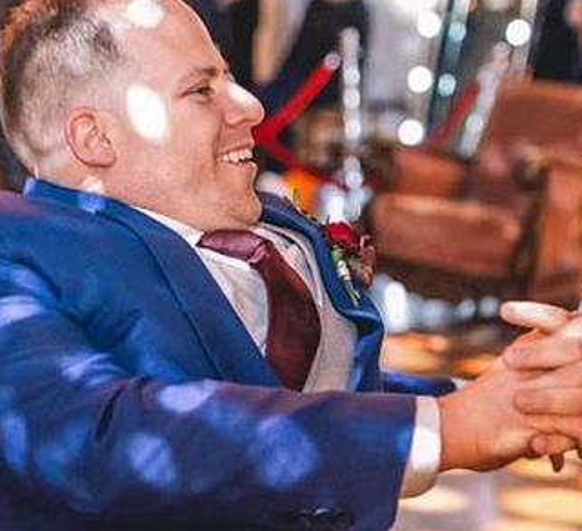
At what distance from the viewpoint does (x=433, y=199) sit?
710cm

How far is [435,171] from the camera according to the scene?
23.6ft

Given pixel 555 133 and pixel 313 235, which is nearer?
pixel 313 235

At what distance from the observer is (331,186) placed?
9099 millimetres

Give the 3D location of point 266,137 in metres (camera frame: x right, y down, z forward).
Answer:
(-0.12, -0.60, 9.20)

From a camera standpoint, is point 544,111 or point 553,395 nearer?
point 553,395

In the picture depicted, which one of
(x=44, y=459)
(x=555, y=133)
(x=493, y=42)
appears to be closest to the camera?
(x=44, y=459)

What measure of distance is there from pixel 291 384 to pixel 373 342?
132 millimetres

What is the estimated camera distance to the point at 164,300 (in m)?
1.68

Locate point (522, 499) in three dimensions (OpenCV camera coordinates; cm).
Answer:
(54, 55, 460)

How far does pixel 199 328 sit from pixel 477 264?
197 inches

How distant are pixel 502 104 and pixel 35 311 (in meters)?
5.77

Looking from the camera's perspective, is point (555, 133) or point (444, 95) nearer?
point (555, 133)

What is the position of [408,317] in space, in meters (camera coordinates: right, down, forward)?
(0.41, 0.18, 6.90)

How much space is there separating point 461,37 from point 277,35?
2092 mm

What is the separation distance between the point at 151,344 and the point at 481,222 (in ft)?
16.6

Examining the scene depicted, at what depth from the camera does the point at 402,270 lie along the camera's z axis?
22.3ft

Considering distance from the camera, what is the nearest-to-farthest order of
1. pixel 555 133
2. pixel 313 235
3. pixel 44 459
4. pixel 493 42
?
pixel 44 459 → pixel 313 235 → pixel 555 133 → pixel 493 42

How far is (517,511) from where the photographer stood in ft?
14.7

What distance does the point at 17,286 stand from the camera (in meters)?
1.63

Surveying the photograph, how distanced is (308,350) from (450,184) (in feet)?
17.8

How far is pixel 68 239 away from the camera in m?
1.67

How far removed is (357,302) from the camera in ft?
6.09
